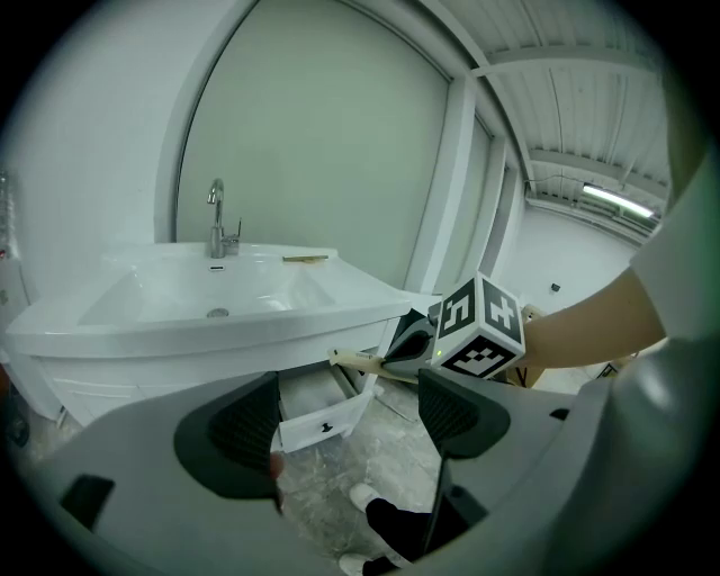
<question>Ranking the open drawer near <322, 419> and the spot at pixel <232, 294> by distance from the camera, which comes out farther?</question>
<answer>spot at pixel <232, 294></answer>
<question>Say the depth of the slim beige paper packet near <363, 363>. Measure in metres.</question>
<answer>0.240</answer>
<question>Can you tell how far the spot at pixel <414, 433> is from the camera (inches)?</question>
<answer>28.7</answer>
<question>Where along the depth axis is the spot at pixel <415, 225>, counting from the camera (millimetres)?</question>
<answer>1220</answer>
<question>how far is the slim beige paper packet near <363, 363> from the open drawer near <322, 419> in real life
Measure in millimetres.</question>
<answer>297</answer>
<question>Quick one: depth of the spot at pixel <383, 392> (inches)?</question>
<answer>35.1</answer>
